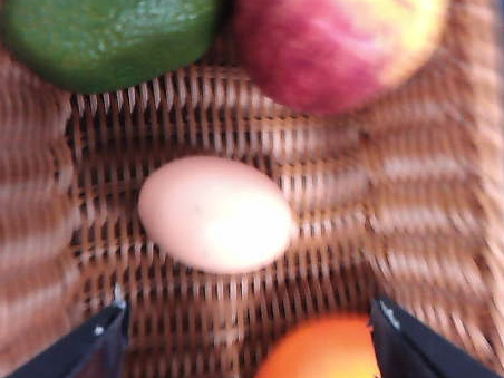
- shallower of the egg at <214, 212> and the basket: egg
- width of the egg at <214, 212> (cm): 6.0
